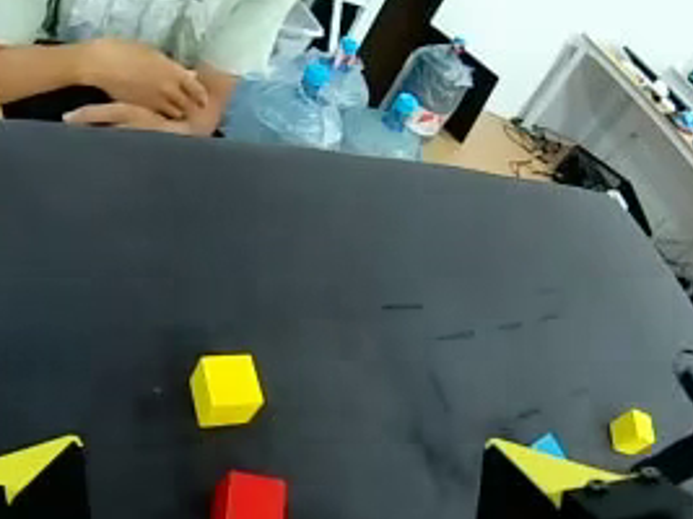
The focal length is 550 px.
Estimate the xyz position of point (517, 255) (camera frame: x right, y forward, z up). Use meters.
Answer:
(0.190, 0.585, 0.004)

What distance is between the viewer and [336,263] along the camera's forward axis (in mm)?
433

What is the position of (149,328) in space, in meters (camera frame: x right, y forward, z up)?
(-0.118, 0.313, -0.042)

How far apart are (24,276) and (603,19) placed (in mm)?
3199

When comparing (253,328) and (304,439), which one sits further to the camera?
(253,328)

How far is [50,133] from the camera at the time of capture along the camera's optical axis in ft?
1.230

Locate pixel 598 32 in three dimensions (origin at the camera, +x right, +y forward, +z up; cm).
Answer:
(148.2, 271.7, 127.8)

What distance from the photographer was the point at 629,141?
3.128 meters

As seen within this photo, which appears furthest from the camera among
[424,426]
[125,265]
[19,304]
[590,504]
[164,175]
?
[164,175]

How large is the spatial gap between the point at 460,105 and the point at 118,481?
2.329 metres

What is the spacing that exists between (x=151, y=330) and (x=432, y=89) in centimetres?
201.1

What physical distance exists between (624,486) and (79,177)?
38.3cm

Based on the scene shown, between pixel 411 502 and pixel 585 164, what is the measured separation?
107.06 inches

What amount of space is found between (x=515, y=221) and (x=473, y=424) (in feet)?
1.032

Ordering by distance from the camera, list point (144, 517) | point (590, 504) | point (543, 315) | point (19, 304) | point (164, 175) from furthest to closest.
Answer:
point (543, 315) > point (164, 175) > point (19, 304) > point (144, 517) > point (590, 504)

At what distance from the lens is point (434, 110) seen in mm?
2172

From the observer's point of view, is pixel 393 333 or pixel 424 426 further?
pixel 393 333

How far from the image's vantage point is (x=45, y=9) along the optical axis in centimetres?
58.9

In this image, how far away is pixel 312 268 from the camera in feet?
1.369

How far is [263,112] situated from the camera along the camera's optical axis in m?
1.220

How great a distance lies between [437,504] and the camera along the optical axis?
12.95 inches

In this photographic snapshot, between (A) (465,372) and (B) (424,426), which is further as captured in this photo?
(A) (465,372)

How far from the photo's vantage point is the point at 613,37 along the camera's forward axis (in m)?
2.760
